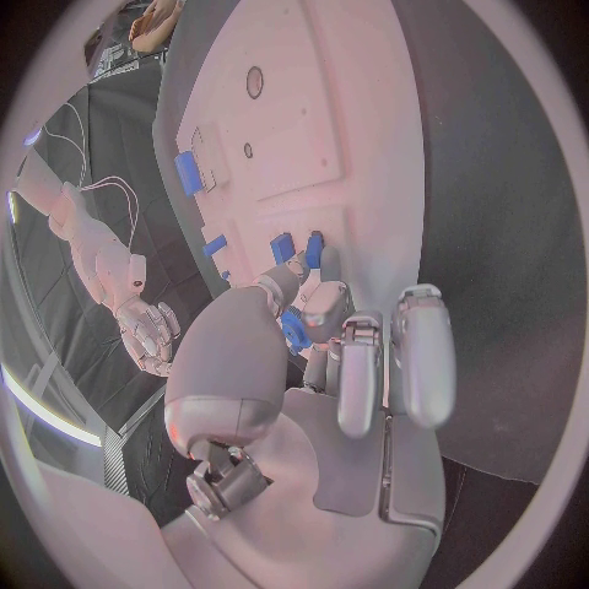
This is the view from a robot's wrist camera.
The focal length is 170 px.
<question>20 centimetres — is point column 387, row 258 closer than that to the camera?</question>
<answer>Yes.</answer>
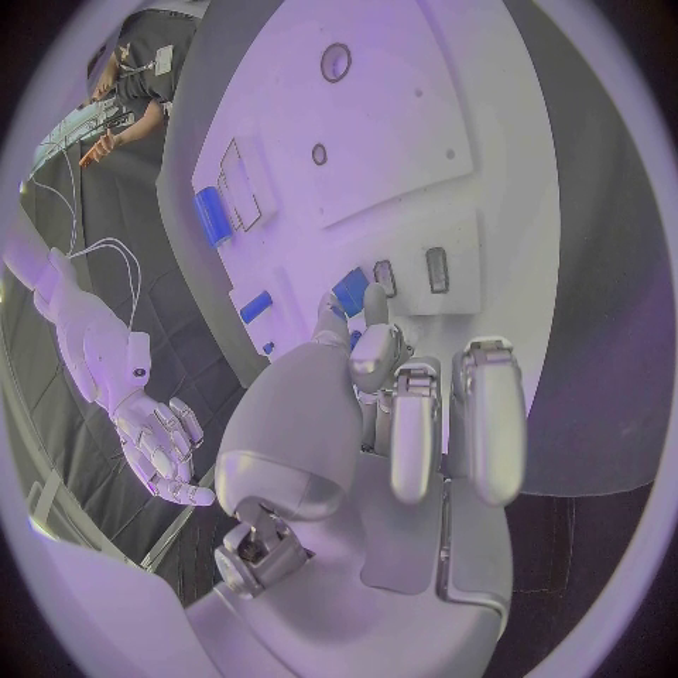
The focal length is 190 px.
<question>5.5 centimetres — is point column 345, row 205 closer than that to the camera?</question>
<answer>No.</answer>
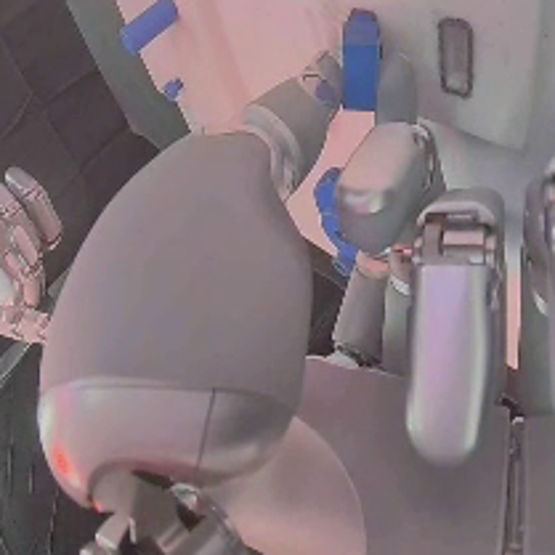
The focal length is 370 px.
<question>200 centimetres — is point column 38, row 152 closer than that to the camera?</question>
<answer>Yes.</answer>
